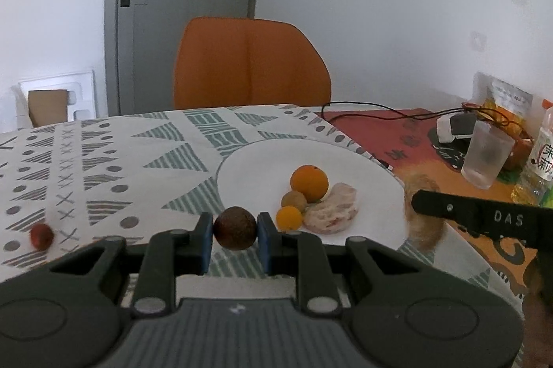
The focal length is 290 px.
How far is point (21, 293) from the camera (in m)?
0.052
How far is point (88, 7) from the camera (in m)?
1.290
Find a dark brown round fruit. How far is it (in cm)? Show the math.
Location: (234, 227)
Edge pixels: (226, 248), (245, 210)
Span in pixels = sqrt((245 - 226)**2 + (248 - 210)**2) = 42 px
Physical span ~ 2.1 cm
Depth = focal length * physical span / span in pixels = 290 * 2.1 / 42 = 14.5 cm
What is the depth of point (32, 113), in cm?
134.6
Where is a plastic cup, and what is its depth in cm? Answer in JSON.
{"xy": [484, 165], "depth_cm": 37.9}
